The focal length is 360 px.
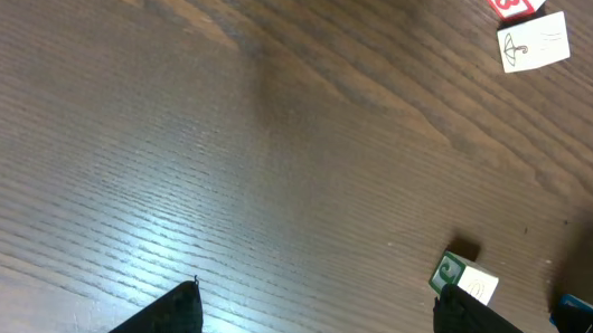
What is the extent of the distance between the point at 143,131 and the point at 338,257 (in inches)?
6.06

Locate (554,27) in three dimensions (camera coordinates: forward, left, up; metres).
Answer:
(0.227, -0.168, 0.091)

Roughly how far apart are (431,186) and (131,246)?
8.24 inches

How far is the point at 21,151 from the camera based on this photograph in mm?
221

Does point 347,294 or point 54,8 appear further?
point 347,294

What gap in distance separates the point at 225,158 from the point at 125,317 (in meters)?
0.124

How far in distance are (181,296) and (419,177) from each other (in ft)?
0.693

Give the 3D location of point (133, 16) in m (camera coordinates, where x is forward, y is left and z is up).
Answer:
(0.221, 0.095, 0.088)

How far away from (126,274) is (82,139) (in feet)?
0.292

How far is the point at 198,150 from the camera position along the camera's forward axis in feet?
0.772

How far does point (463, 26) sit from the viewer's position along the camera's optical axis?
0.250 metres

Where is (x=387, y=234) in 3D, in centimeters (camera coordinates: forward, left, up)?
(26.2, -6.7, -5.0)

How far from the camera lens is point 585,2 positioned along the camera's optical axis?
26.1 cm

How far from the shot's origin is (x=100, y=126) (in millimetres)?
225

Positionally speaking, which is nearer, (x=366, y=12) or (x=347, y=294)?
(x=366, y=12)

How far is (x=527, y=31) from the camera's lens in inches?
9.07

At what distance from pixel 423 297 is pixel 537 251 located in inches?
4.14

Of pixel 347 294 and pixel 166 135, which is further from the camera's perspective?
pixel 347 294

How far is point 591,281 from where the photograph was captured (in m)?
0.296

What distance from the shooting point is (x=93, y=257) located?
0.769 ft

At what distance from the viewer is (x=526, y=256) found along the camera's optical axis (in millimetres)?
282
